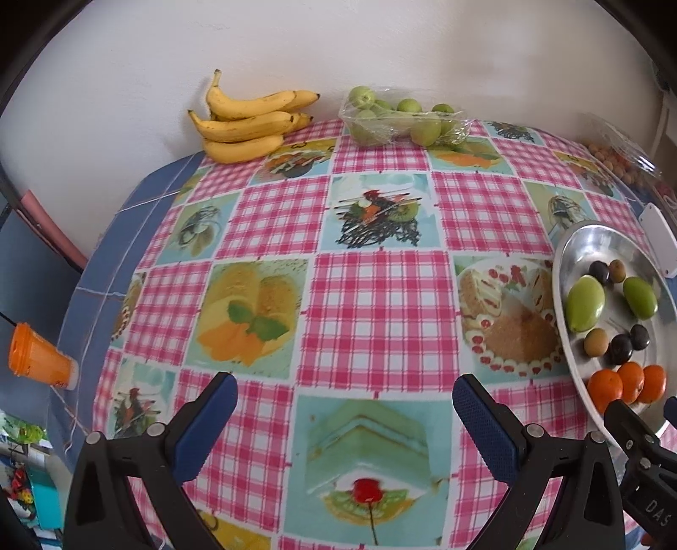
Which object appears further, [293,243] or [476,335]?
[293,243]

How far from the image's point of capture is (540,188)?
243 millimetres

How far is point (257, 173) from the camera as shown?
1.118 feet

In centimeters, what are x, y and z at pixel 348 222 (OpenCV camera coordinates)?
(0.5, -7.8, 26.2)

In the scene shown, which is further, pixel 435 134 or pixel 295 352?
pixel 435 134

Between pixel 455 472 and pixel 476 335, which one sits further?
pixel 476 335

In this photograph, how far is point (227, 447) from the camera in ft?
0.561

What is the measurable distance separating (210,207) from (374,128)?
9.96 inches

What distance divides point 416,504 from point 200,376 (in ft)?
0.683

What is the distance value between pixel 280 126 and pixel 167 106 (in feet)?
1.129

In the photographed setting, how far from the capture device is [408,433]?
15.9 cm

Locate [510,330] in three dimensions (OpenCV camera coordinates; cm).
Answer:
(13.6, 2.7, 18.0)

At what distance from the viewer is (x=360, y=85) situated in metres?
0.340

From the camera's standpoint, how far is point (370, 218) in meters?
0.259

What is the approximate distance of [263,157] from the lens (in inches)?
14.80

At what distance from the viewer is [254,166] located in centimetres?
36.2

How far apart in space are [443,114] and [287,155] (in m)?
0.243
